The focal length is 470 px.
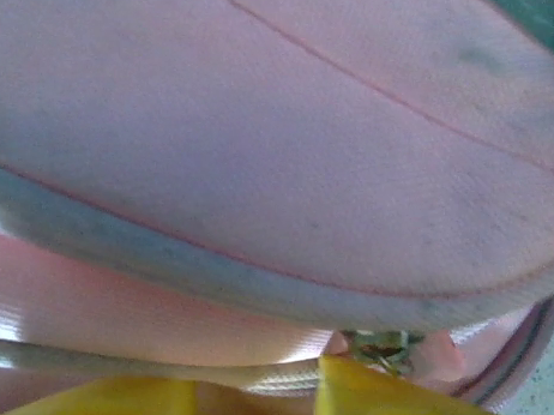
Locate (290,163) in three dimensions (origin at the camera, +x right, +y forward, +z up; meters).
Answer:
(0.002, 0.065, 0.006)

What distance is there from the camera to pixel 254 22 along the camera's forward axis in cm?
6.4

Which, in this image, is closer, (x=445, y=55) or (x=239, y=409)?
(x=445, y=55)

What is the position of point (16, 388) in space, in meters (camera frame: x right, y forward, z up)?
(-0.047, 0.080, -0.032)

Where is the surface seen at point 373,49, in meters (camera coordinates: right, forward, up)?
(0.014, 0.068, 0.023)

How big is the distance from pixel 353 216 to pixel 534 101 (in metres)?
0.033

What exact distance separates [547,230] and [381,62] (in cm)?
3.6

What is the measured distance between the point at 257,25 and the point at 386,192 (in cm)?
3.0

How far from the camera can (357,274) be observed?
67 millimetres

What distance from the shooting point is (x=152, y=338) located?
0.242ft

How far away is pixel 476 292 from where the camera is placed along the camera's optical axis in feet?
0.231

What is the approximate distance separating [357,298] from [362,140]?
0.073 ft

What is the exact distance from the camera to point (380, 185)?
6.8 cm

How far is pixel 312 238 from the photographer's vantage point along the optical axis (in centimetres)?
6.5

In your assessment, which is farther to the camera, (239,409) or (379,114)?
(239,409)

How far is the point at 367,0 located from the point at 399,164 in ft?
0.078

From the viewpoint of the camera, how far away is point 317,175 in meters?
0.066

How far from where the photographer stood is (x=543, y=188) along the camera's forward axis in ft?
0.239

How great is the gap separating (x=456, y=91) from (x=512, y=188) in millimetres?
17

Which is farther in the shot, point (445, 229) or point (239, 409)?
point (239, 409)

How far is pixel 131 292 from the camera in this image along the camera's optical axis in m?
0.066
